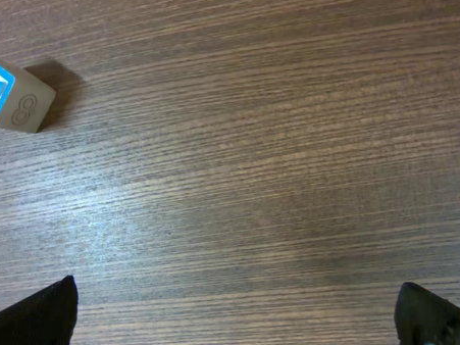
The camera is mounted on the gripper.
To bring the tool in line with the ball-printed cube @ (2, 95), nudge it left.
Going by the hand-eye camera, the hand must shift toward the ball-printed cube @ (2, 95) up.
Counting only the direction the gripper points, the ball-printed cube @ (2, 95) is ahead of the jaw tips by one hundred two millimetres.
